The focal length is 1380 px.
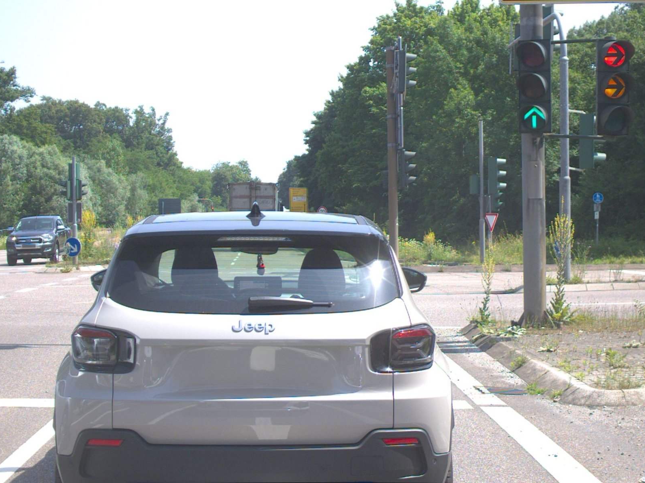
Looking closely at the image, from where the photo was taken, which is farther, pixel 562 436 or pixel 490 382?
pixel 490 382

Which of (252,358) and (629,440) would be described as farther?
(629,440)

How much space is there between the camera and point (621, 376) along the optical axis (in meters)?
11.8

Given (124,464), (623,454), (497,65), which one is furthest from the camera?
(497,65)

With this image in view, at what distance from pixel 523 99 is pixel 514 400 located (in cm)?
5306

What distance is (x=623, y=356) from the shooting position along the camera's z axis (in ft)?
41.3

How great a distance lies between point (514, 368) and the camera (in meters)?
14.0

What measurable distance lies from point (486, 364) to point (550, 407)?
11.0ft

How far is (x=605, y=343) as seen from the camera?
1509 centimetres

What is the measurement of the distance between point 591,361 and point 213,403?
8.46 meters

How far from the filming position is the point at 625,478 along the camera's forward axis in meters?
8.16

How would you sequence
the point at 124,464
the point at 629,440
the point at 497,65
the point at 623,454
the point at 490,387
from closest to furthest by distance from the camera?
the point at 124,464 < the point at 623,454 < the point at 629,440 < the point at 490,387 < the point at 497,65

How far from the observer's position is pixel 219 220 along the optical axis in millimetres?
6813

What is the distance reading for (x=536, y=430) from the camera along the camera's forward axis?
9.94 meters

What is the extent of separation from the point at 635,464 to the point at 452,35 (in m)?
62.9

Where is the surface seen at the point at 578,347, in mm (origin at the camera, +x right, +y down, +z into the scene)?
(2733, 1130, 14770)

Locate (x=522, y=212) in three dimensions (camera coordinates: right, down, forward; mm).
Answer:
(9601, -1381, 66456)

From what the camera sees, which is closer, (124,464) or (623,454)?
(124,464)

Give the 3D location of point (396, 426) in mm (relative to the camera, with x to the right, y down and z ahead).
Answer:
(301, 745, 5591)

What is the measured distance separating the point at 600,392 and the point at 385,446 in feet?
19.7

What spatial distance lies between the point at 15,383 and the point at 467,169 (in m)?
55.9

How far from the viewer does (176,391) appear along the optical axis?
5522mm

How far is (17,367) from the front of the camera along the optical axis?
13898mm
